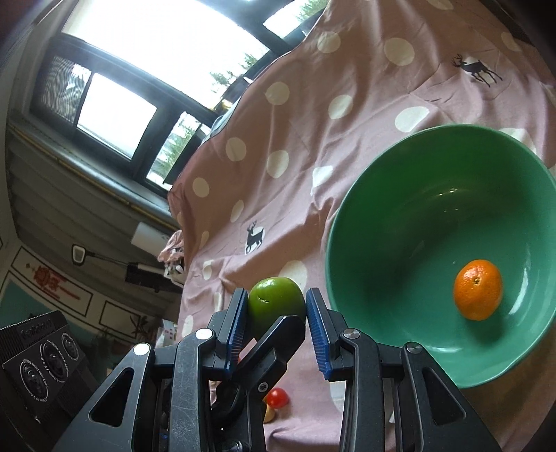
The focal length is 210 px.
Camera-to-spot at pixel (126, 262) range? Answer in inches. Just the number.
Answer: 53.9
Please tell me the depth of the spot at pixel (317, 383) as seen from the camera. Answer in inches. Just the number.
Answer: 7.7
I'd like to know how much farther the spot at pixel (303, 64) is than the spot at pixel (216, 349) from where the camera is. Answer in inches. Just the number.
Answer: 12.9
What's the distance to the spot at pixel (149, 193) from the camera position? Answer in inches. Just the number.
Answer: 50.7
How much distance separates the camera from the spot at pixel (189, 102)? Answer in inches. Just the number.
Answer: 37.1
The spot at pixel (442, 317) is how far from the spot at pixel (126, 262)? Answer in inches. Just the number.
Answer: 71.2
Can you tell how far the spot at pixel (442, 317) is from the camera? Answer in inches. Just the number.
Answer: 5.3
